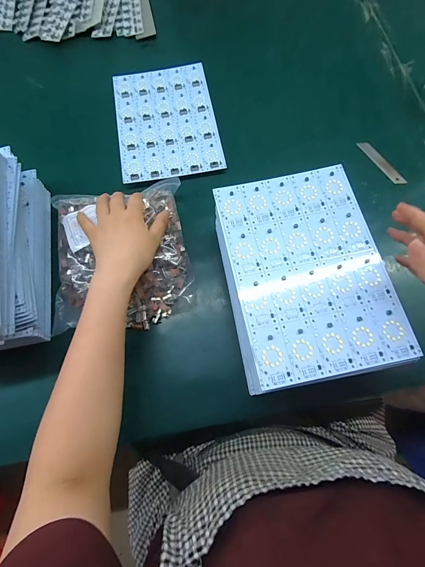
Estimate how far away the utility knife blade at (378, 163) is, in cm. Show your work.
Opposite edges: (360, 142), (402, 184)
Real span ≈ 9.7 cm
Span in pixels = √((402 - 360)² + (184 - 142)²) = 59 px
Focal length ≈ 290 px
Distance from the camera = focal length × real span / span in pixels = 290 × 9.7 / 59 = 47.7 cm
